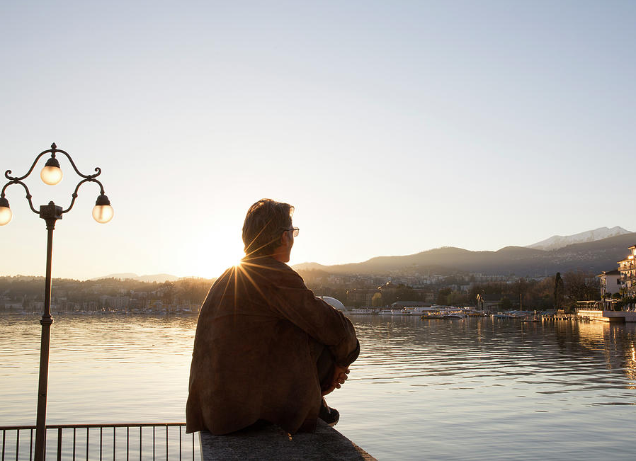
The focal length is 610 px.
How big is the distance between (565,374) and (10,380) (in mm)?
32051

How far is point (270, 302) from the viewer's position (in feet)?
10.9

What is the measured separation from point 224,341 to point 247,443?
0.56 m

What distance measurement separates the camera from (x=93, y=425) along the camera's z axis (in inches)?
338

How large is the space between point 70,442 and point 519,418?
15.5m

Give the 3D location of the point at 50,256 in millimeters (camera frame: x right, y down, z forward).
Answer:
(-3632, 357, 8313)

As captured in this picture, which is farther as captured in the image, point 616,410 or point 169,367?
point 169,367

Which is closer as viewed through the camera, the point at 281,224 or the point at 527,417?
the point at 281,224

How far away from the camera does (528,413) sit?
23206 mm

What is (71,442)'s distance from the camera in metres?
19.5

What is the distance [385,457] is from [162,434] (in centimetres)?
882

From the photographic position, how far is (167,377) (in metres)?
36.7

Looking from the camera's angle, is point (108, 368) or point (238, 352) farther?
point (108, 368)

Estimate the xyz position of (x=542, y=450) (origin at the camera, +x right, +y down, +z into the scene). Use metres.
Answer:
(6.40, 6.27, 17.47)

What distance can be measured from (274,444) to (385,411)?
72.3 ft

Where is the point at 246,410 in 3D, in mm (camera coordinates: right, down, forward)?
(-388, 981, 3334)

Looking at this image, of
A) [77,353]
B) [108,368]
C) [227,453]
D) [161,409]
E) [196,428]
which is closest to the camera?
[227,453]

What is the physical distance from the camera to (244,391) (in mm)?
3328

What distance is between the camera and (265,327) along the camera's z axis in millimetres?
3375

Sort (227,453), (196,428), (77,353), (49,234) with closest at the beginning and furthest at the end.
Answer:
(227,453) < (196,428) < (49,234) < (77,353)

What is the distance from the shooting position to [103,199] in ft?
30.6

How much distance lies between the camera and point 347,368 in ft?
12.2
